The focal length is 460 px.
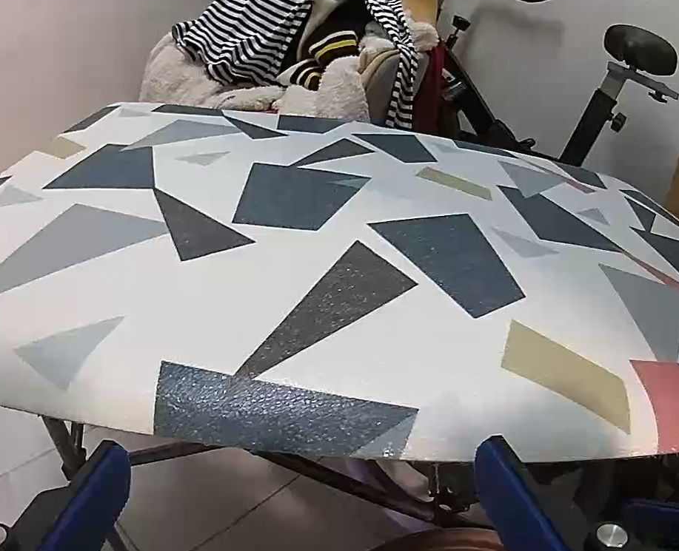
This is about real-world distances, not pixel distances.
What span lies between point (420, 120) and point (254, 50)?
433 mm

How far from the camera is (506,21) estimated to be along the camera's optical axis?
1.28m

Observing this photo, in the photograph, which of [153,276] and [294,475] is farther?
[294,475]

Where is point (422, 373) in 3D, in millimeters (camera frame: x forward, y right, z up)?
(217, 41, -48)

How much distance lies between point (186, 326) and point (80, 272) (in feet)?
0.29

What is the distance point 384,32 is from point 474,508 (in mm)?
848

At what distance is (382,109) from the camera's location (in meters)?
0.83

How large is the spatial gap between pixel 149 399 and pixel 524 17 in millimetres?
1556

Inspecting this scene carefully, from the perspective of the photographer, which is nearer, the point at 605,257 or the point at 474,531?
the point at 474,531

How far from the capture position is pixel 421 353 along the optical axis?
0.23 meters

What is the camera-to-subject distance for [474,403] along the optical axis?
205 mm

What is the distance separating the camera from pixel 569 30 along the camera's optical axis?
115.0 centimetres

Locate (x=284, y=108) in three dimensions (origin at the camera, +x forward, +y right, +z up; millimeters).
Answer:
(842, -101, 327)

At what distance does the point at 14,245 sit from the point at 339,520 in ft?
1.93

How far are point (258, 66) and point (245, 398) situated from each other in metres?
0.89

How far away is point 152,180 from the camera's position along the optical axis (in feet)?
1.26

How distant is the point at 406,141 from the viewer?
2.007ft

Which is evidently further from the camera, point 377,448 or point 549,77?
point 549,77

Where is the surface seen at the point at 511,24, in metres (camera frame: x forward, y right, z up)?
(1.275, 0.582, 0.839)

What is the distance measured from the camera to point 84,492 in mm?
74

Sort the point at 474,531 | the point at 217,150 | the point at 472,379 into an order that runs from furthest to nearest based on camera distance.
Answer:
the point at 217,150 → the point at 474,531 → the point at 472,379

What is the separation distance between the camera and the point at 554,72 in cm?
123.3

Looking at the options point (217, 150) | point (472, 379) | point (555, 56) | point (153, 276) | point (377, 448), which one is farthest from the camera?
point (555, 56)
